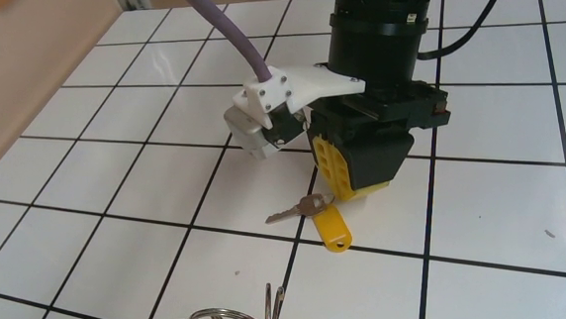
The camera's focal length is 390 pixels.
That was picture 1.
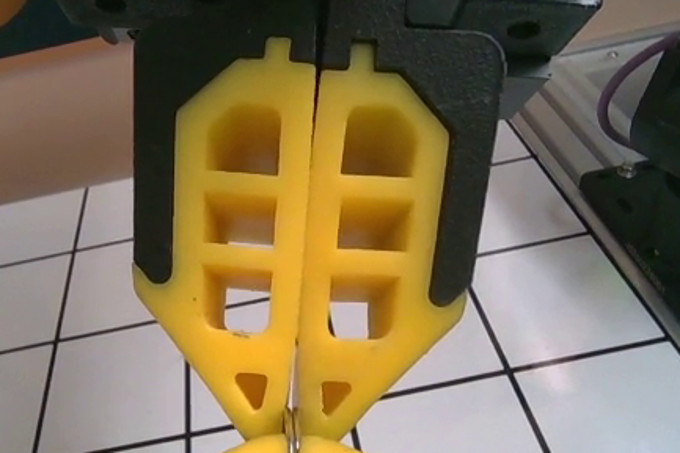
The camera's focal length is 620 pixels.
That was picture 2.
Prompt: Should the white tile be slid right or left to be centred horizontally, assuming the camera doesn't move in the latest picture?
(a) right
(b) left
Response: b

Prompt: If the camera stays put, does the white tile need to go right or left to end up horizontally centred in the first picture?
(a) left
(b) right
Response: b

